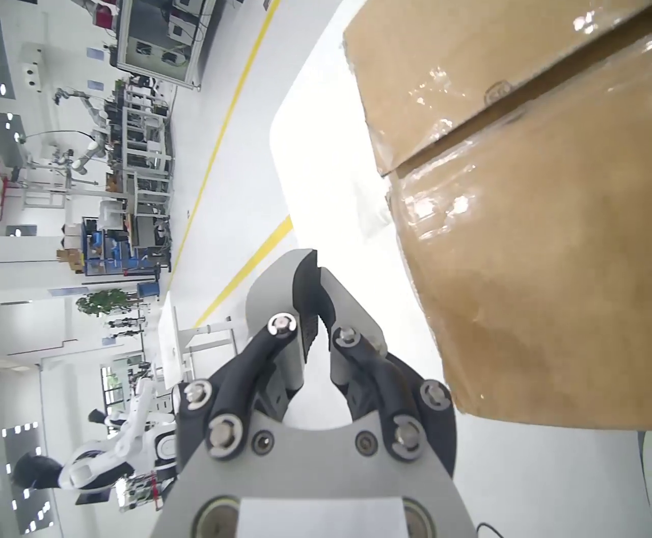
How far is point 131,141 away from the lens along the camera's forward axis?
383.0cm

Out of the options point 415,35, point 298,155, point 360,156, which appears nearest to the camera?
point 415,35

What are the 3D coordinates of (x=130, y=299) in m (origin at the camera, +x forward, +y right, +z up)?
(5.823, -4.590, -0.715)

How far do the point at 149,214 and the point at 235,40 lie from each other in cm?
352.4

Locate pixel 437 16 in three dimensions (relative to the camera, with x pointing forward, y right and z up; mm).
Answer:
(108, 59, 125)

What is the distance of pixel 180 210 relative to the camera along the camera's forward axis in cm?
383.6

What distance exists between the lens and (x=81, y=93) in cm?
346.8

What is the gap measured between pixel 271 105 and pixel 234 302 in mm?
1659

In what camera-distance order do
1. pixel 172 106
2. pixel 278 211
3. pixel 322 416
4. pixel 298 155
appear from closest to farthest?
pixel 298 155, pixel 322 416, pixel 278 211, pixel 172 106

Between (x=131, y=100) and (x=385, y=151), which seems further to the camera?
(x=131, y=100)

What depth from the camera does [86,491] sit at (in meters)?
1.140

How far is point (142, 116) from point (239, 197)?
3.645 metres

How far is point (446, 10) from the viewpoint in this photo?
0.104 m

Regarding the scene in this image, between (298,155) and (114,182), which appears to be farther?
(114,182)

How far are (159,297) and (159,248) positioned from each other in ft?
6.355

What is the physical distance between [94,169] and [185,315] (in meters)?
3.139

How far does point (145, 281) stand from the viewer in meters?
5.688

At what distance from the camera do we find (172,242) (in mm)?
4437

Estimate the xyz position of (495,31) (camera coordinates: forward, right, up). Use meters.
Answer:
(0.091, 0.075, 0.101)

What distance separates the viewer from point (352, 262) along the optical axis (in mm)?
383

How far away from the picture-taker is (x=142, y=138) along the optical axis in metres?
4.072

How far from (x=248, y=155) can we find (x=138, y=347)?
7164 millimetres

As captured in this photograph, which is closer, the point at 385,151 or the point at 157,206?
the point at 385,151
